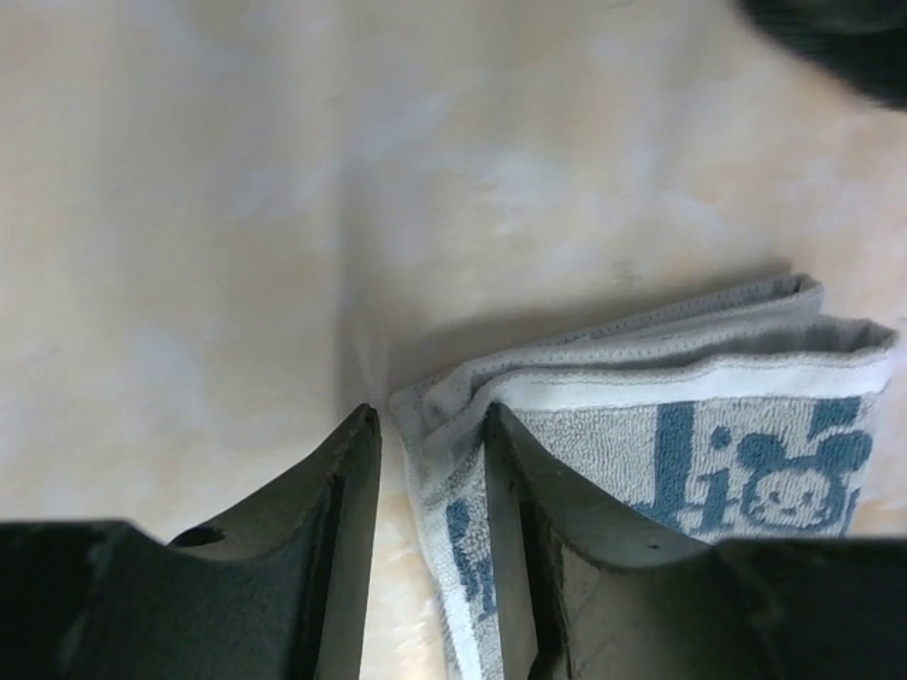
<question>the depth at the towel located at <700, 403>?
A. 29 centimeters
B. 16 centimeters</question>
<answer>B</answer>
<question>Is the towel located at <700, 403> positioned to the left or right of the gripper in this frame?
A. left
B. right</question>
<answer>B</answer>
